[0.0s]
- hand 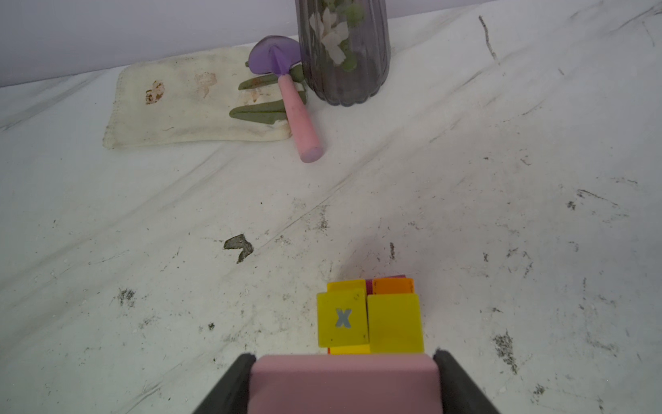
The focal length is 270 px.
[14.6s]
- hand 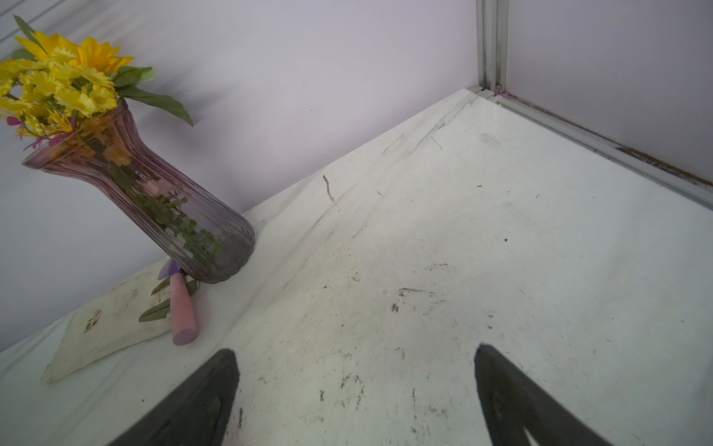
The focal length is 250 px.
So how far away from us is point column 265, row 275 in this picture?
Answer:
About 33.3 centimetres.
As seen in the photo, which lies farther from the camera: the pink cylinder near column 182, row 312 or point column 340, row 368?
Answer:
The pink cylinder near column 182, row 312.
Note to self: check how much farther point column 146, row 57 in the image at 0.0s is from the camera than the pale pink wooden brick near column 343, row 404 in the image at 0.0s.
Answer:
About 32.7 centimetres.
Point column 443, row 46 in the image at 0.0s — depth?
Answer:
About 33.3 centimetres.
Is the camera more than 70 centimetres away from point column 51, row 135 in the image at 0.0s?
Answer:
No.
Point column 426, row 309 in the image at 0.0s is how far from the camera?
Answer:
About 23.4 centimetres.
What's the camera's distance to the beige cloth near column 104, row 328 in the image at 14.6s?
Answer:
About 38.0 centimetres.
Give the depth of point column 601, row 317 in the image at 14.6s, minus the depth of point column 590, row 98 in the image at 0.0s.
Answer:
-9.9 centimetres.
